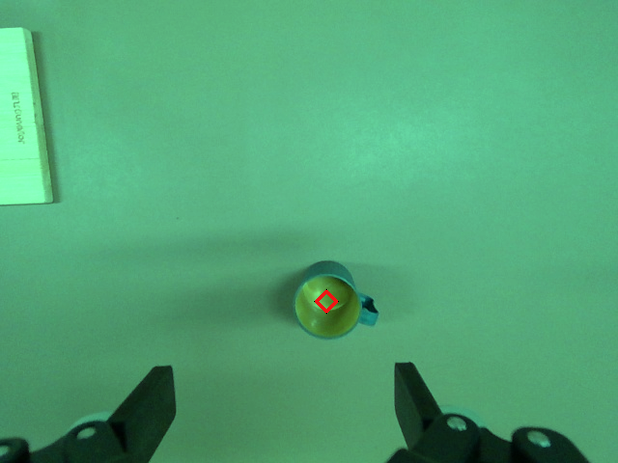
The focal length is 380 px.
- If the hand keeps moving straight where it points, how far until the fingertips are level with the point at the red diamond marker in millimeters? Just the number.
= 375
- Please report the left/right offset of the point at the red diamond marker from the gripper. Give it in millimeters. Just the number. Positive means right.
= +37
